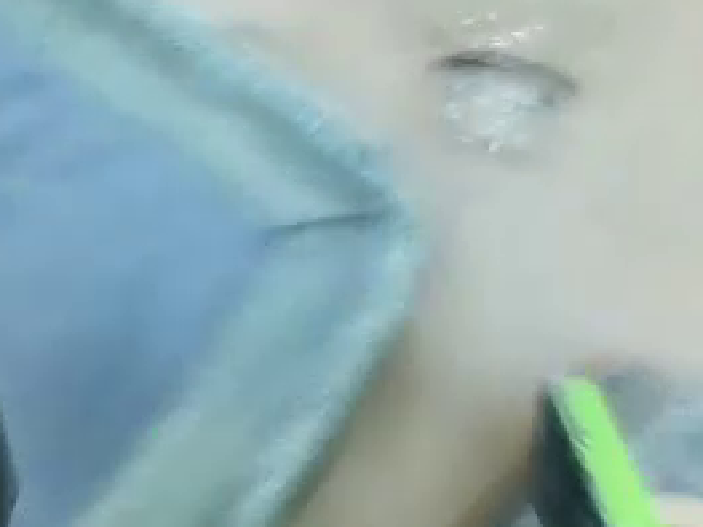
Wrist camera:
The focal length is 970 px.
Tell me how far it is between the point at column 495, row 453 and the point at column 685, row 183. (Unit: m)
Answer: Straight-line distance, the point at column 495, row 453 to the point at column 685, row 183: 0.114 m.
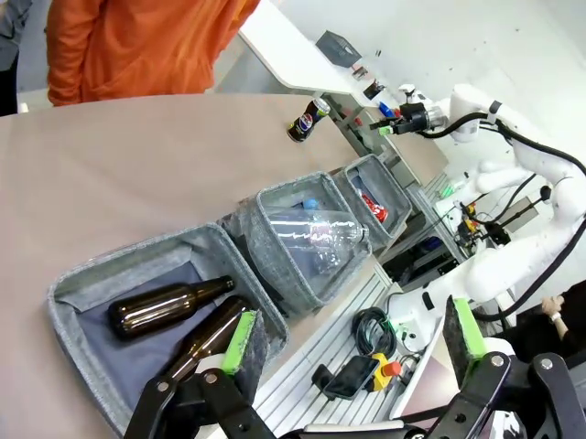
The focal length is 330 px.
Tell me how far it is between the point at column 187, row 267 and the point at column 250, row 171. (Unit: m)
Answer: Straight-line distance, the point at column 187, row 267 to the point at column 250, row 171: 0.328 m.
